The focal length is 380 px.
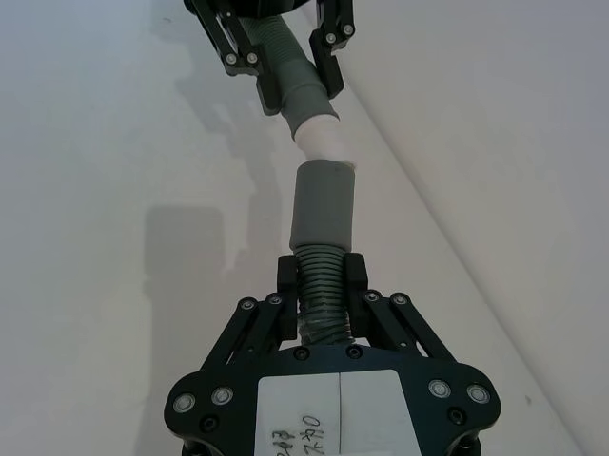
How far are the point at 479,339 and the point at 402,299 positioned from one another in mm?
263

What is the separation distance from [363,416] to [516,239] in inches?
15.54

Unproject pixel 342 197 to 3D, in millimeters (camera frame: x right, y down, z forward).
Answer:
(17, -15, 176)

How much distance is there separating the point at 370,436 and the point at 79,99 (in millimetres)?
303

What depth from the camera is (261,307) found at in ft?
0.489

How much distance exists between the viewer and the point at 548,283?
405 mm

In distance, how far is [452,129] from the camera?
1.455 ft

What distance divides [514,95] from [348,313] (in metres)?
0.345

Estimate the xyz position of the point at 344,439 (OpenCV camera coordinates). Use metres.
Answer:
(0.009, 0.052, 0.091)

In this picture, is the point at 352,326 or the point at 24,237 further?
the point at 24,237

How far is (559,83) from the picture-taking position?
0.350 meters

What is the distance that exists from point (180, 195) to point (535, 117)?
1.143ft

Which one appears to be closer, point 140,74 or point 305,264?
point 305,264

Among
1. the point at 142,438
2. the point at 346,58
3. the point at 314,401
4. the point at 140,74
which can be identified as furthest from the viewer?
the point at 346,58

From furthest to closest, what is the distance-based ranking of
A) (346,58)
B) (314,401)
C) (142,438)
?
(346,58) → (142,438) → (314,401)

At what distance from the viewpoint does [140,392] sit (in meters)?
0.218

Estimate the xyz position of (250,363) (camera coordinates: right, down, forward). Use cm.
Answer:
(-1.7, 4.2, 11.6)

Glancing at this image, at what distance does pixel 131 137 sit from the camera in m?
0.284

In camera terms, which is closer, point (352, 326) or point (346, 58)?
point (352, 326)

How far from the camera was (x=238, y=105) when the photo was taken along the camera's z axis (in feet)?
1.138

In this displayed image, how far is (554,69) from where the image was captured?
350 mm

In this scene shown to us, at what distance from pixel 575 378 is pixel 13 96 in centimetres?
57.9

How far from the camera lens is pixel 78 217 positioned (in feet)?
0.798
